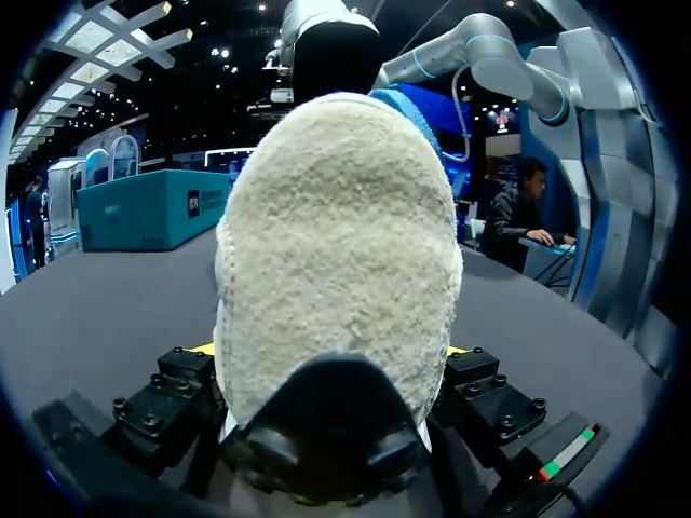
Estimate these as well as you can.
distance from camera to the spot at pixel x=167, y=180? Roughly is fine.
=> 28 cm or so.
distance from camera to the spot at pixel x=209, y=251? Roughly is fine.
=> 33 cm or so.
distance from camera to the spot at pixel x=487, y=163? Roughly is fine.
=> 340 cm or so.
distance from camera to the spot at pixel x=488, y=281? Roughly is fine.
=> 28 cm or so.
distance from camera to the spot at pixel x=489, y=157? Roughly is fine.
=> 333 cm or so.
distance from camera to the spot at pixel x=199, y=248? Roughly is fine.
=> 34 cm or so.
